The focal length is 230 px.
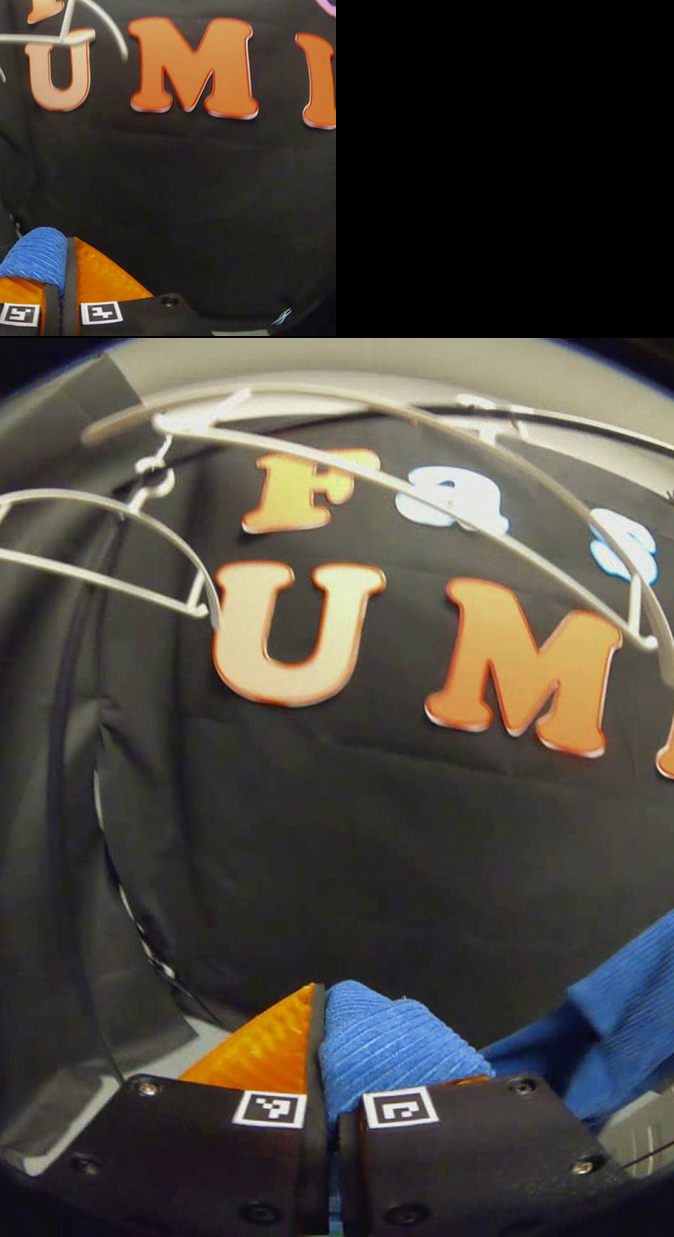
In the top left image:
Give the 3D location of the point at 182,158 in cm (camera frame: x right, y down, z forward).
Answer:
(4.2, -2.9, 64.6)

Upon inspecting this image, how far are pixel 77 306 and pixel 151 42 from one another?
673 millimetres

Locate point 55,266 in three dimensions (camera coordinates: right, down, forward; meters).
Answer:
(-0.049, 0.058, 0.093)

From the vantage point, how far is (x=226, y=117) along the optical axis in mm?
591

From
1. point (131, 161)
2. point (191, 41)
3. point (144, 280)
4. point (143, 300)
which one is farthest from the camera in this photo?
point (144, 280)

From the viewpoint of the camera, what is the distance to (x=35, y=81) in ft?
2.177

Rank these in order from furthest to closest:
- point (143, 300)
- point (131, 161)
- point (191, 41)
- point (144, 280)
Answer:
point (144, 280)
point (131, 161)
point (191, 41)
point (143, 300)

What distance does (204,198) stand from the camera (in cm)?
66.3

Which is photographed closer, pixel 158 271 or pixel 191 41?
pixel 191 41

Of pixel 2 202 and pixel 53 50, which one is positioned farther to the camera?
pixel 2 202

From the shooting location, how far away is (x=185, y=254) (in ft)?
2.410

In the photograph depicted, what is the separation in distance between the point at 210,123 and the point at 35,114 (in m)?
0.623

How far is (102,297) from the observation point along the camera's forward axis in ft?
0.272

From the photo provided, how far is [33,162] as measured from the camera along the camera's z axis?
790 millimetres

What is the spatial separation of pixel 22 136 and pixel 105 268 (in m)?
0.879

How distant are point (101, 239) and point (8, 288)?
78.0 centimetres

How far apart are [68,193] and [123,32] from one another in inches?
25.88

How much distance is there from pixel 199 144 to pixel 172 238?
34.7 centimetres

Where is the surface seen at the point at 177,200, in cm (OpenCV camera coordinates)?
(3.4, 10.7, 68.6)

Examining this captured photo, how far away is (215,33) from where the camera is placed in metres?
0.534

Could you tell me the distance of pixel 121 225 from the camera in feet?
2.482

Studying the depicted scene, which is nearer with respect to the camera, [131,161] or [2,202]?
[131,161]

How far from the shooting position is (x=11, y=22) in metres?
0.602
